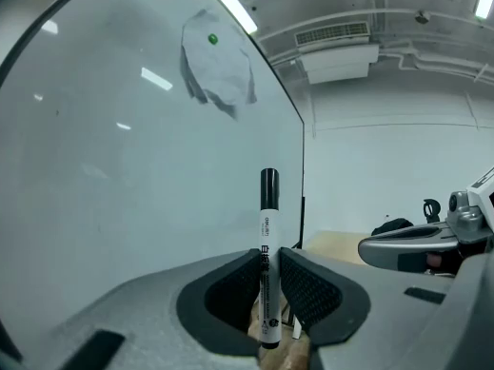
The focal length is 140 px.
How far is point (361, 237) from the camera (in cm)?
130.3
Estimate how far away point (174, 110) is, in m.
0.23
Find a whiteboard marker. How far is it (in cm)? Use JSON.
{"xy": [266, 303], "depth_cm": 9.5}
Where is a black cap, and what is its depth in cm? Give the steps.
Position in the image: (270, 178)
Opposite edges: (270, 168), (270, 208)
Size in the image = 208 − 168 = 40 px
True size ≈ 3.6 cm
Depth = focal length × true size / size in the image = 140 × 3.6 / 40 = 12.6 cm
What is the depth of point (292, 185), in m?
0.81
